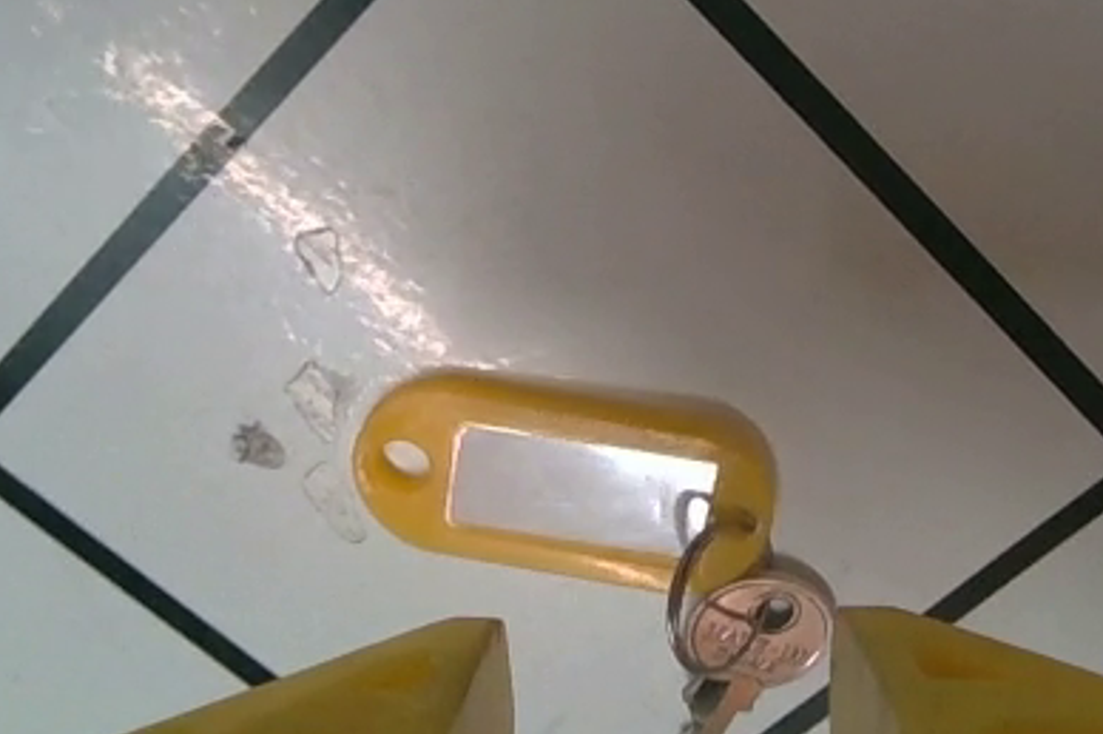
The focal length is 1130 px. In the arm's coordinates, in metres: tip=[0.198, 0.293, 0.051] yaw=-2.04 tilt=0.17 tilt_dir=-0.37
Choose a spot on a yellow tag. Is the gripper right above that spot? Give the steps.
Yellow tag: at (558, 479)
Spot straight below the gripper: (670, 459)
Error right in the picture ≈ -0.013 m
Error up in the picture ≈ -0.003 m
Picture right, in the arm's axes = (cos(yaw), sin(yaw)) = (cos(-2.04), sin(-2.04)) = (-0.452, -0.892)
Picture up, in the arm's axes = (-sin(yaw), cos(yaw)) = (0.892, -0.452)
Move = error right · picture right + error up · picture up = -0.013 · (-0.452, -0.892) + (-0.003) · (0.892, -0.452) = (0.003, 0.013) m
Target = tip + move = (0.198, 0.293) + (0.003, 0.013) = (0.201, 0.306) m
Distance to move = √(0.003² + 0.013²) = 0.013 m
Lined up (within 0.02 m)? 0.013 < 0.02, so yes
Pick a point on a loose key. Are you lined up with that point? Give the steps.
Loose key: at (740, 630)
Spot straight below the gripper: (670, 459)
Error right in the picture ≈ 0.008 m
Error up in the picture ≈ -0.024 m
Picture right, in the arm's axes = (cos(yaw), sin(yaw)) = (cos(-2.04), sin(-2.04)) = (-0.452, -0.892)
Picture up, in the arm's axes = (-sin(yaw), cos(yaw)) = (0.892, -0.452)
Move = error right · picture right + error up · picture up = 0.008 · (-0.452, -0.892) + (-0.024) · (0.892, -0.452) = (-0.025, 0.004) m
Target = tip + move = (0.198, 0.293) + (-0.025, 0.004) = (0.173, 0.297) m
Distance to move = √((-0.025)² + 0.004²) = 0.025 m
Lined up (within 0.02 m)? 0.025 ≥ 0.02, so no
